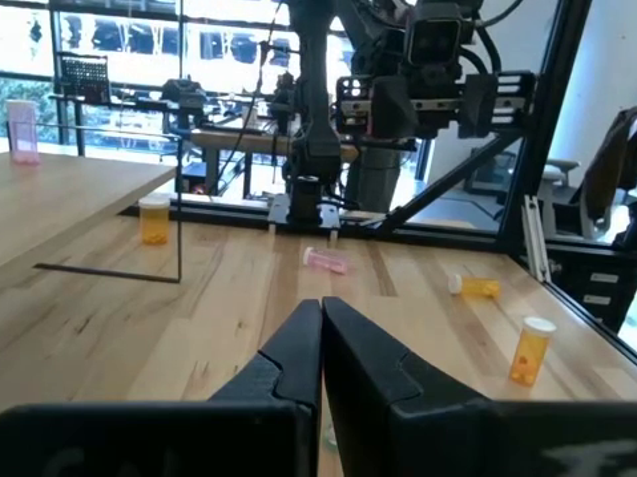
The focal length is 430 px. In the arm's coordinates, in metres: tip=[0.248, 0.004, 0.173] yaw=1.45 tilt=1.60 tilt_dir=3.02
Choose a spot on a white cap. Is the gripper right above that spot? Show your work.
White cap: pixel (539, 326)
Spot straight below the gripper: below the image
Offset right in the image ≈ 0.237 m
Offset up in the image ≈ 0.245 m
Image right, in the arm's axes = (cos(yaw), sin(yaw)) = (cos(1.45), sin(1.45)) = (0.121, 0.993)
Image up, in the arm's axes = (-sin(yaw), cos(yaw)) = (-0.993, 0.121)
Move = offset right * image right + offset up * image up = 0.237 * (0.121, 0.993) + 0.245 * (-0.993, 0.121) = (-0.215, 0.265) m
Goal = tip + move = (0.248, 0.004) + (-0.215, 0.265) = (0.033, 0.269) m
Distance to move = sqrt((-0.215)^2 + 0.265^2) = 0.341 m
Lined up (within 0.02 m)? 0.341 >= 0.02, so no
